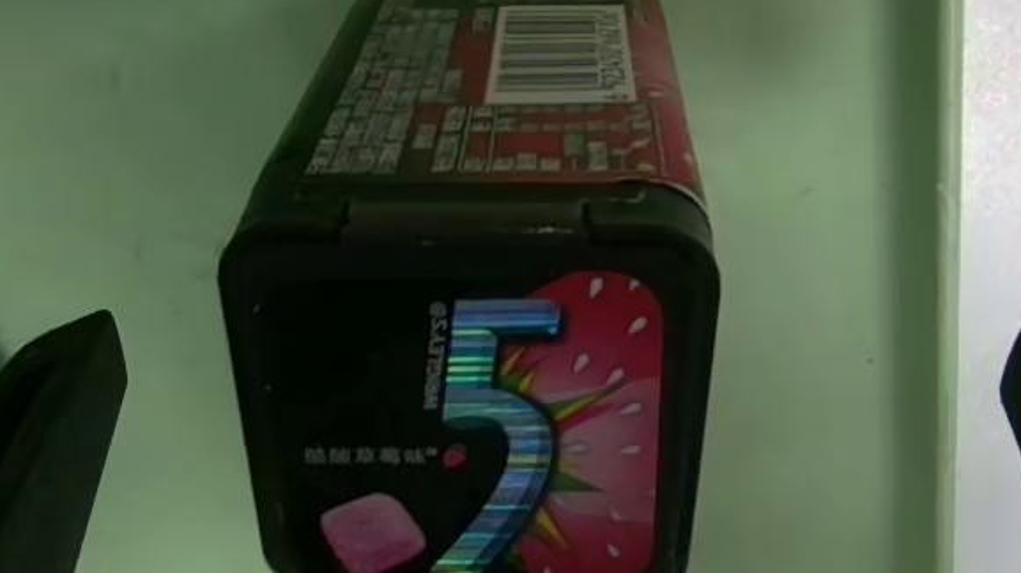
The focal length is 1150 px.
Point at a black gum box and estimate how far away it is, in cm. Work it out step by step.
Position in the image: (471, 273)
Edges: (223, 298), (717, 298)
Apparent size = 717 - 223 = 494 px
Physical size ~ 4.1 cm
Distance from the camera = focal length * physical size / apparent size = 1150 * 4.1 / 494 = 9.5 cm
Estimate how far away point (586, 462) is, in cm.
10.3
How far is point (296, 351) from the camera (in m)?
0.098
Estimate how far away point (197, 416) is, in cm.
20.4
